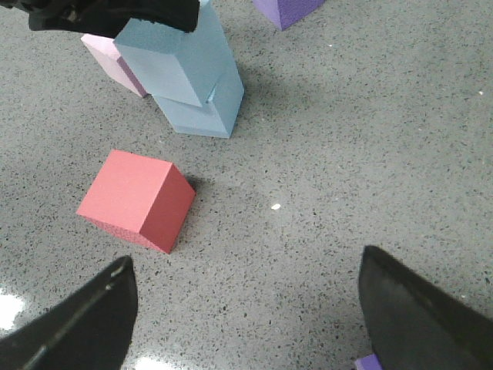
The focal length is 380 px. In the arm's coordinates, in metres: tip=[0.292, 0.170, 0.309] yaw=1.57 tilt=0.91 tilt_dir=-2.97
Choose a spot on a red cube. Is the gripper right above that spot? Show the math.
Red cube: pixel (139, 196)
Going straight down, the gripper lands at: (312, 351)
Error right in the image ≈ -0.116 m
Error up in the image ≈ 0.107 m
Image right, in the arm's axes = (cos(yaw), sin(yaw)) = (cos(1.57), sin(1.57)) = (0.001, 1.000)
Image up, in the arm's axes = (-sin(yaw), cos(yaw)) = (-1.000, 0.001)
Move = error right × image right + error up × image up = -0.116 × (0.001, 1.000) + 0.107 × (-1.000, 0.001) = (-0.107, -0.116) m
New position = tip + move = (0.292, 0.170) + (-0.107, -0.116) = (0.185, 0.054) m
Distance to move = √((-0.107)² + (-0.116)²) = 0.158 m
Lined up (within 0.02 m)? 0.158 ≥ 0.02, so no
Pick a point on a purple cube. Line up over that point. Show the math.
Purple cube: pixel (283, 13)
Going straight down, the gripper lands at: (312, 351)
Error right in the image ≈ 0.007 m (measured parallel to the ground, though from here the point appears left of the landing spot)
Error up in the image ≈ 0.329 m
Image right, in the arm's axes = (cos(yaw), sin(yaw)) = (cos(1.57), sin(1.57)) = (0.001, 1.000)
Image up, in the arm's axes = (-sin(yaw), cos(yaw)) = (-1.000, 0.001)
Move = error right × image right + error up × image up = 0.007 × (0.001, 1.000) + 0.329 × (-1.000, 0.001) = (-0.329, 0.007) m
New position = tip + move = (0.292, 0.170) + (-0.329, 0.007) = (-0.037, 0.177) m
Distance to move = √((-0.329)² + 0.007²) = 0.329 m
Lined up before the move (within 0.02 m)? 0.329 ≥ 0.02, so no
